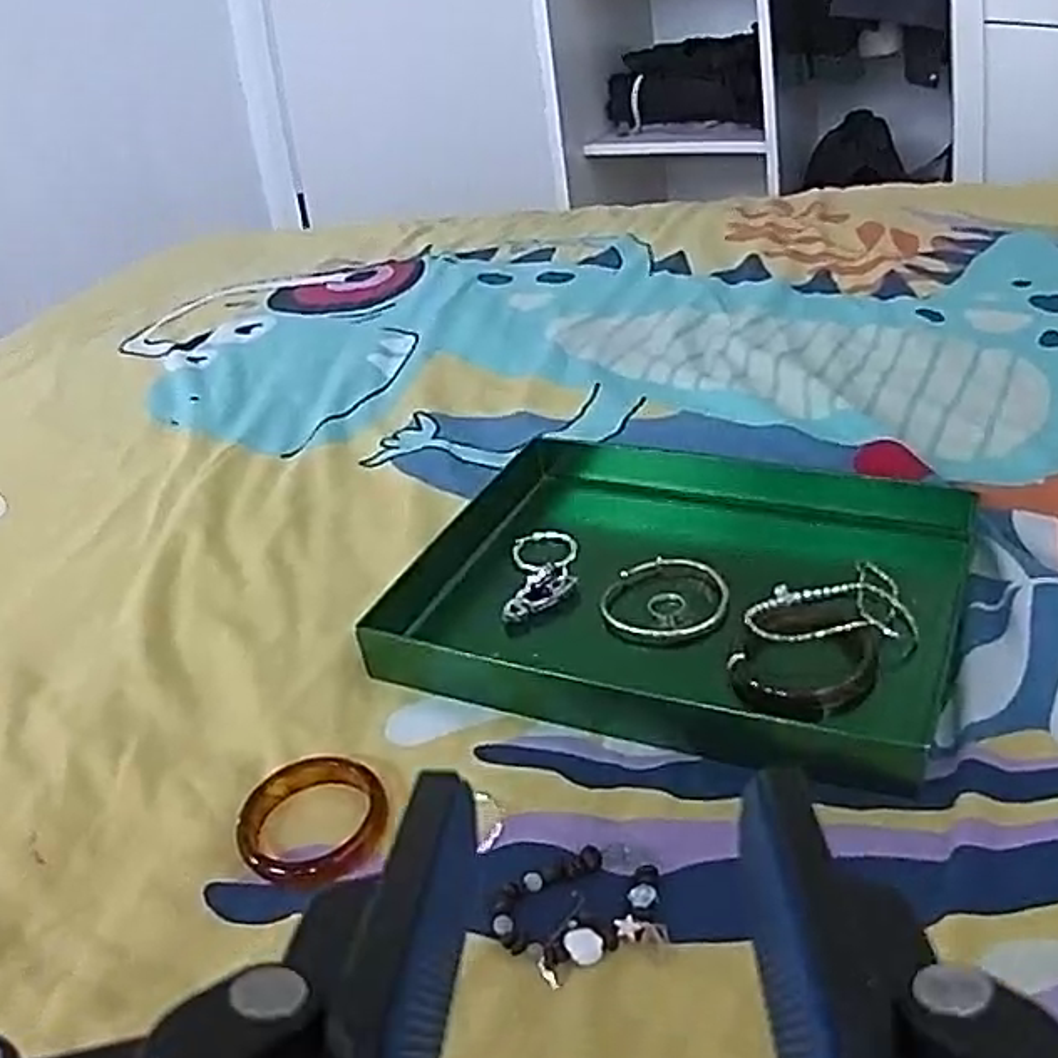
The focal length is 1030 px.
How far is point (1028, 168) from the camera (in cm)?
149.9
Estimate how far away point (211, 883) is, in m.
0.435
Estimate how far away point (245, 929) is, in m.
0.411
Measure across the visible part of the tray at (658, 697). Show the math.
Actual size ≈ 30.9 cm
Opposite edges: (422, 554), (960, 647)
Size in the image = √((960 − 422)² + (647 − 554)²) = 546 px
